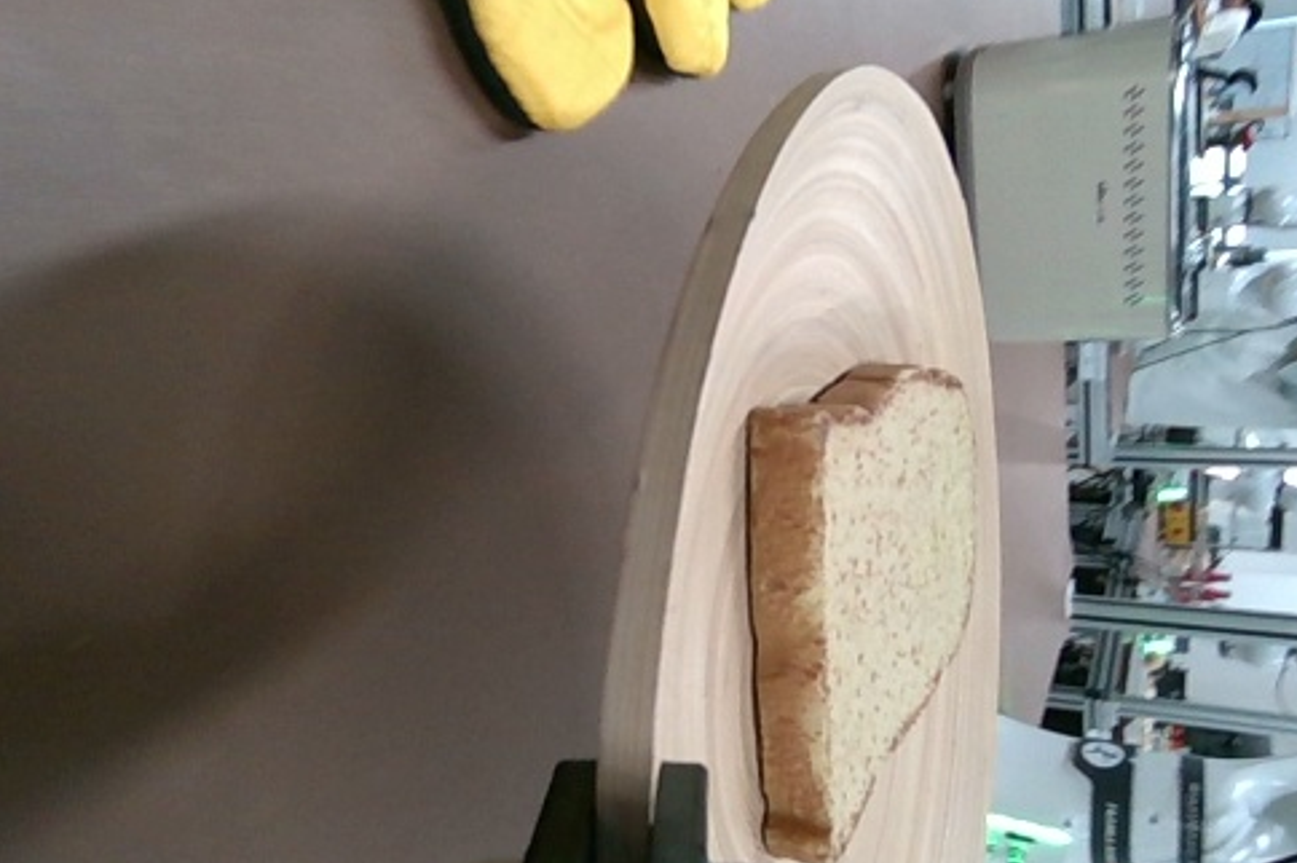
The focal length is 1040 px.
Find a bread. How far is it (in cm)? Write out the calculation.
Pixel: (874, 566)
Edges: (860, 368), (860, 816)
Size in pixels = 816 - 368 = 448 px
Actual size ≈ 11.0 cm
Distance from the camera = focal length × actual size / size in pixels = 1040 × 11.0 / 448 = 25.5 cm
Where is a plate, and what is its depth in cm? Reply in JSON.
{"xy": [818, 269], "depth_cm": 24.6}
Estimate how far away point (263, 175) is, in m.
0.251
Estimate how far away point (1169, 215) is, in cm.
80.2
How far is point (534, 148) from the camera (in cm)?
35.0
